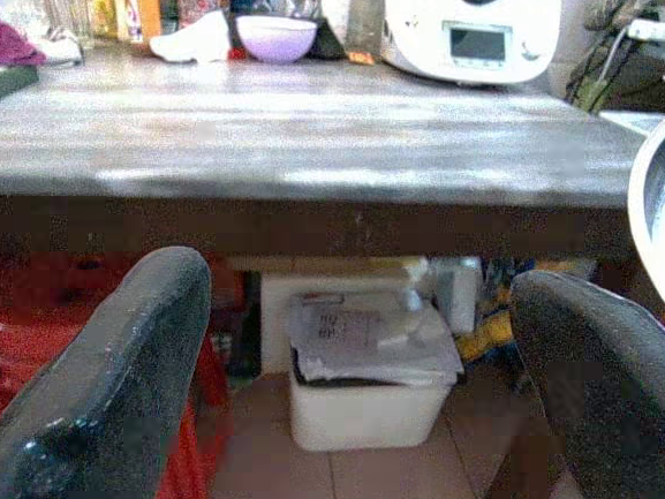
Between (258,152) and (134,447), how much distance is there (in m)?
0.346

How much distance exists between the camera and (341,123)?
48.7 cm

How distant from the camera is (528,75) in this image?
2.334 feet

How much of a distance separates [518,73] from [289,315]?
22.23 inches

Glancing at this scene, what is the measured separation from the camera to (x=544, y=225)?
0.413m

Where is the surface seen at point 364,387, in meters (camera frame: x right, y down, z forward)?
(0.056, 0.241, 0.816)

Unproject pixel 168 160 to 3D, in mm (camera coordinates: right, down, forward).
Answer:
(-126, -69, 360)

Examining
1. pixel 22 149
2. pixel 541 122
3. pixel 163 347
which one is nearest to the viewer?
pixel 163 347

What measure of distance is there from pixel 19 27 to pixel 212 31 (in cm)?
29.7

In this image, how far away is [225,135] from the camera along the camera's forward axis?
424 millimetres

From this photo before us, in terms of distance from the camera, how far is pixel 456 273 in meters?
0.948

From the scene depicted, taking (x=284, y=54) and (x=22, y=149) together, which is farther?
(x=284, y=54)

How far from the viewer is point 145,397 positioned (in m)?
0.069

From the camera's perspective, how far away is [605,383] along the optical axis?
70mm

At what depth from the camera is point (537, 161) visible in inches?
17.29

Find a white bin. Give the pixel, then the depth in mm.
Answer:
[361, 379], 808 mm

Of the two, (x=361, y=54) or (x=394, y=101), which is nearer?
(x=394, y=101)
